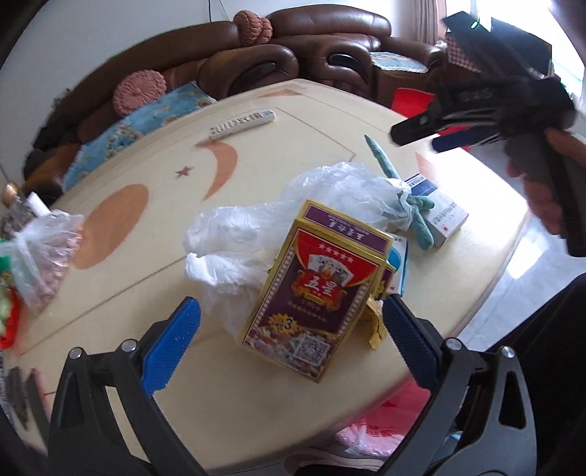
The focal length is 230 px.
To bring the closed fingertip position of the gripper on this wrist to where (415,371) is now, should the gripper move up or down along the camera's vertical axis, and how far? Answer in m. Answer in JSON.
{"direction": "down", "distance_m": 0.021}

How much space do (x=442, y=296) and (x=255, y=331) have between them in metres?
0.171

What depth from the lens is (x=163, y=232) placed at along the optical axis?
26.8 cm

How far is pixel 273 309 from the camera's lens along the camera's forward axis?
0.427 ft

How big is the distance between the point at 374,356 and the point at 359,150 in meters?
0.292

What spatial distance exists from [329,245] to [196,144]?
420 mm

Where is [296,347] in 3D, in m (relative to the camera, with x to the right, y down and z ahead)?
(0.002, 0.068, 0.126)

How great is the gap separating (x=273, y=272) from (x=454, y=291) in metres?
0.177

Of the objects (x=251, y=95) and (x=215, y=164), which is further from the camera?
(x=251, y=95)

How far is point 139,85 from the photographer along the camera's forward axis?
0.921m

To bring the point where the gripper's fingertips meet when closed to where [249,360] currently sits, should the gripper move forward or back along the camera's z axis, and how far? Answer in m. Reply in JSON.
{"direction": "forward", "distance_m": 0.034}

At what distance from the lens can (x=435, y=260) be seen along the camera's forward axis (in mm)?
199

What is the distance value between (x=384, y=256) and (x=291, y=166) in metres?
0.229

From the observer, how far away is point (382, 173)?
289 millimetres

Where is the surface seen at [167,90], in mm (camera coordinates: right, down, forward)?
(-804, -932, 1054)

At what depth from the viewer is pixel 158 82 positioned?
985mm

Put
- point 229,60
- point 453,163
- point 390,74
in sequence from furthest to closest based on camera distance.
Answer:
point 390,74 > point 229,60 > point 453,163

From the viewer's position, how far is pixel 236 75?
866 mm

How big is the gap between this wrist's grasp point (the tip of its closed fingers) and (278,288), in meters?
0.009

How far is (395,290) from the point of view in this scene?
165mm

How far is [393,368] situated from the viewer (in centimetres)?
14.6

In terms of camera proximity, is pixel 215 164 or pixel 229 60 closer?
pixel 215 164

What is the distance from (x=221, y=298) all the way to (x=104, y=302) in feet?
0.701

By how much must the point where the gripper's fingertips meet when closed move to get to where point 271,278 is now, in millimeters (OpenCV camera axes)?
(-12, -9, 3)

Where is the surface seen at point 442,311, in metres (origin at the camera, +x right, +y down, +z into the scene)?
(0.137, 0.070, 0.166)

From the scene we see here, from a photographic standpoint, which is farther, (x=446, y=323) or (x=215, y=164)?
(x=215, y=164)

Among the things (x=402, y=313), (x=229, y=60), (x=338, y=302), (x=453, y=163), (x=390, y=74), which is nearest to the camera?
(x=402, y=313)
